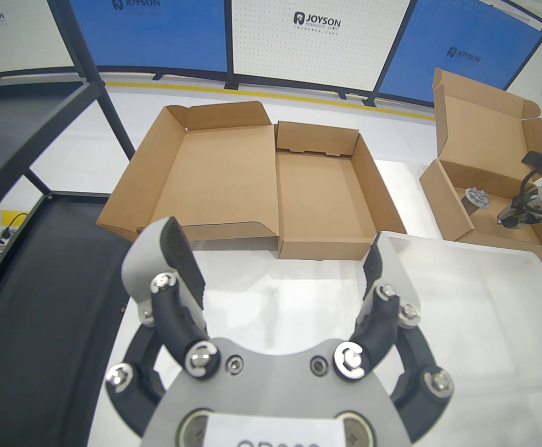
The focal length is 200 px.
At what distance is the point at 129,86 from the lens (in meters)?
1.578

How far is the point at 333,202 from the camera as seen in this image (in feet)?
1.393

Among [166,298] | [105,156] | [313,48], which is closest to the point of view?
[166,298]

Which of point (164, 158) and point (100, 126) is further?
point (100, 126)

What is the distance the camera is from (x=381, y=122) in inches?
65.62

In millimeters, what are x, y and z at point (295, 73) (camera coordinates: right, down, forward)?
(226, -1279, 1669)

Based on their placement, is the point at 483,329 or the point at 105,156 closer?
the point at 483,329

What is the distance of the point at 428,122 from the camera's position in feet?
5.917

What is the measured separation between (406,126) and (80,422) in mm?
2392

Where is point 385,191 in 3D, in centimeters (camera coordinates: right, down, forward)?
(22.2, -6.3, 37.9)

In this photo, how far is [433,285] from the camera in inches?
13.68

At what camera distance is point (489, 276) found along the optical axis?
1.214ft

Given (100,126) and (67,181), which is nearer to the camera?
(67,181)

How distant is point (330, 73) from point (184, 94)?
1232mm

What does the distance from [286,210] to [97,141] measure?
57.67 inches

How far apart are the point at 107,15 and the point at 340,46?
5.689 feet

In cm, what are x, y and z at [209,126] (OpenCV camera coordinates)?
(-13.3, -22.0, 44.8)

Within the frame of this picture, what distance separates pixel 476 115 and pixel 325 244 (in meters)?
0.577

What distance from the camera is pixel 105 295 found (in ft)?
1.438

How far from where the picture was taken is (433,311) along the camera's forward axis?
12.69 inches

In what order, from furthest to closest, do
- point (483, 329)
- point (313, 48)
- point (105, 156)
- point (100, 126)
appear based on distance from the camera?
1. point (313, 48)
2. point (100, 126)
3. point (105, 156)
4. point (483, 329)

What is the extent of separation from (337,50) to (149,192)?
77.09 inches

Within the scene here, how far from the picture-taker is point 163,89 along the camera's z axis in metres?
1.592
